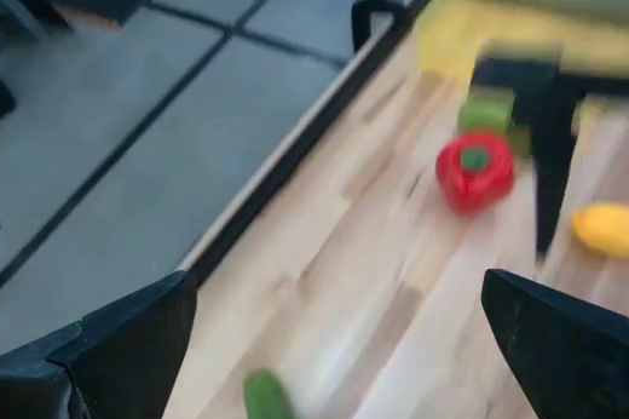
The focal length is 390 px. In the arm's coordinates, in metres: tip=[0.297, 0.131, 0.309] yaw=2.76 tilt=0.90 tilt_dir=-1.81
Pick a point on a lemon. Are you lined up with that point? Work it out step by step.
Lemon: pixel (612, 229)
Going straight down, the gripper lands at: (374, 408)
Offset right in the picture ≈ 0.242 m
Offset up in the picture ≈ 0.144 m
Picture right, in the arm's axes = (cos(yaw), sin(yaw)) = (cos(2.76), sin(2.76)) = (-0.928, 0.372)
Picture up, in the arm's axes = (-sin(yaw), cos(yaw)) = (-0.372, -0.928)
Move = offset right · picture right + offset up · picture up = 0.242 · (-0.928, 0.372) + 0.144 · (-0.372, -0.928) = (-0.278, -0.044) m
Target = tip + move = (0.297, 0.131) + (-0.278, -0.044) = (0.019, 0.087) m
Length of the move = √((-0.278)² + (-0.044)²) = 0.281 m
Lined up (within 0.02 m)? 0.281 ≥ 0.02, so no
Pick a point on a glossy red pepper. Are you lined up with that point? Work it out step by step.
Glossy red pepper: pixel (473, 165)
Going straight down, the gripper lands at: (374, 408)
Offset right in the picture ≈ 0.123 m
Offset up in the picture ≈ 0.213 m
Picture right, in the arm's axes = (cos(yaw), sin(yaw)) = (cos(2.76), sin(2.76)) = (-0.928, 0.372)
Picture up, in the arm's axes = (-sin(yaw), cos(yaw)) = (-0.372, -0.928)
Move = offset right · picture right + offset up · picture up = 0.123 · (-0.928, 0.372) + 0.213 · (-0.372, -0.928) = (-0.193, -0.152) m
Target = tip + move = (0.297, 0.131) + (-0.193, -0.152) = (0.104, -0.021) m
Length of the move = √((-0.193)² + (-0.152)²) = 0.246 m
Lined up (within 0.02 m)? 0.246 ≥ 0.02, so no
